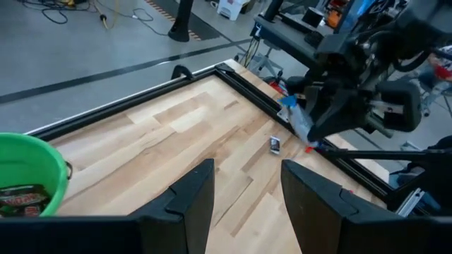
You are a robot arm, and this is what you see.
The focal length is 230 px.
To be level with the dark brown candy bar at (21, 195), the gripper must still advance 18.7 centimetres.
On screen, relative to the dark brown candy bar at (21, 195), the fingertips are higher.
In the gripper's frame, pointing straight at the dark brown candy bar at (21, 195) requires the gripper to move down.
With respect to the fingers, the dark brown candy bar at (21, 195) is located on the left.
